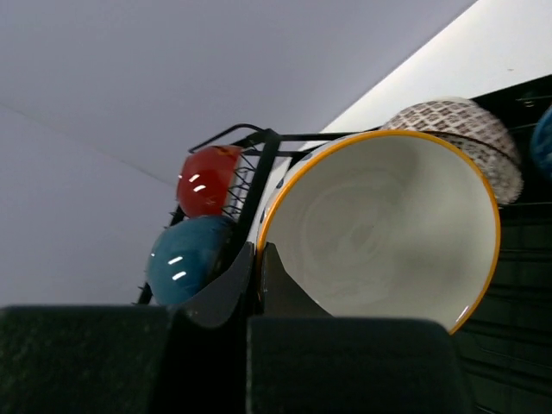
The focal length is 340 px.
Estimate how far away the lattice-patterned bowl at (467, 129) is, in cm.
22.0
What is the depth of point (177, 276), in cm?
31.0
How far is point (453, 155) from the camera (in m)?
0.147
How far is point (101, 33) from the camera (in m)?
0.452
